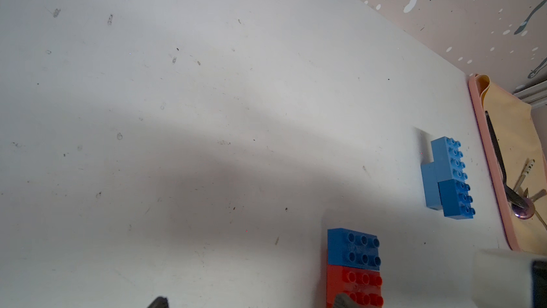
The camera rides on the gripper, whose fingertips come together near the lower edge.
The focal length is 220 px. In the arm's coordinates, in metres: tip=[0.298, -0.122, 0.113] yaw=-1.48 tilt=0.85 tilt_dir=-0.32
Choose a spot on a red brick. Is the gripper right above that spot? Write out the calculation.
Red brick: pixel (354, 286)
Spot straight below the gripper: (198, 278)
Gap right in the image ≈ 0.135 m
Gap up in the image ≈ -0.009 m
Image right, in the arm's axes = (cos(yaw), sin(yaw)) = (cos(-1.48), sin(-1.48)) = (0.091, -0.996)
Image up, in the arm's axes = (-sin(yaw), cos(yaw)) = (0.996, 0.091)
Move = gap right × image right + gap up × image up = 0.135 × (0.091, -0.996) + (-0.009) × (0.996, 0.091) = (0.003, -0.135) m
Target = tip + move = (0.298, -0.122) + (0.003, -0.135) = (0.301, -0.257) m
Distance to move = √(0.003² + (-0.135)²) = 0.135 m
Lined up (within 0.02 m)? 0.135 ≥ 0.02, so no
